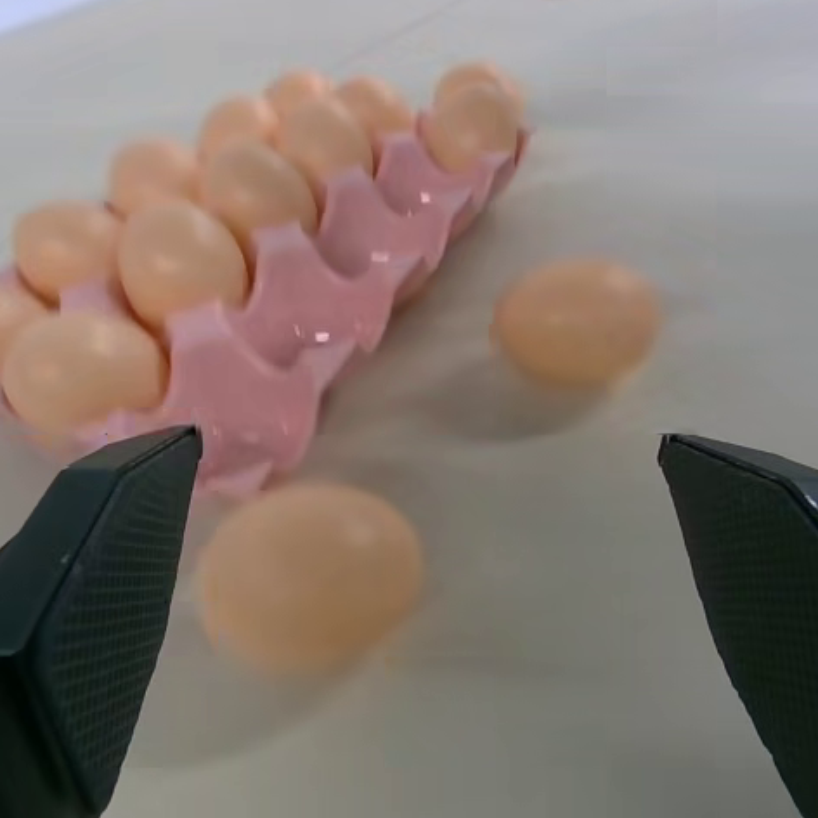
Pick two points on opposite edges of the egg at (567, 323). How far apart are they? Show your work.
Actual size ≈ 4.7 cm
Edge pixels: (494, 323), (659, 323)
Size in pixels = 659 - 494 = 165 px
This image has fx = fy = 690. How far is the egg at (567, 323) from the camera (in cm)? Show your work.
Distance from the camera = focal length * actual size / size in pixels = 690 * 4.7 / 165 = 19.7 cm
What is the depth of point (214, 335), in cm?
17.5
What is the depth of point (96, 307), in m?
0.18
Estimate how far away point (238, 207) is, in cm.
20.4
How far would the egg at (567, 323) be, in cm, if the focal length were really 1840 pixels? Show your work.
Distance from the camera = focal length * actual size / size in pixels = 1840 * 4.7 / 165 = 52.4 cm
